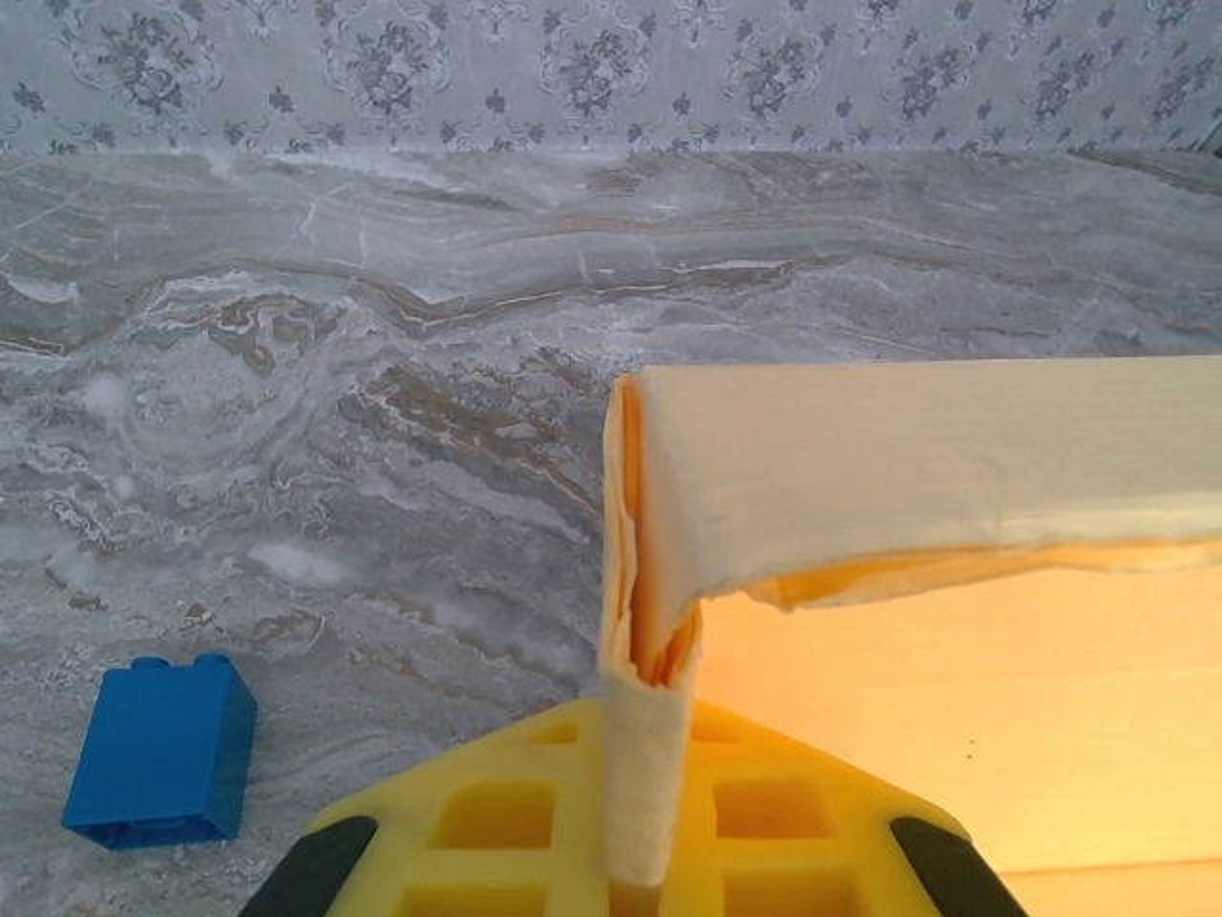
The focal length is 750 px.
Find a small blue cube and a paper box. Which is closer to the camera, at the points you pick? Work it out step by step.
Small blue cube: pixel (163, 751), depth: about 18.8 cm
Paper box: pixel (917, 459), depth: about 6.6 cm
Compare the depths: 6.6 < 18.8
Closer to the camera: paper box
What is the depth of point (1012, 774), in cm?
14.4
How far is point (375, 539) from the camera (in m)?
0.268
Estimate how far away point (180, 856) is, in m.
0.201
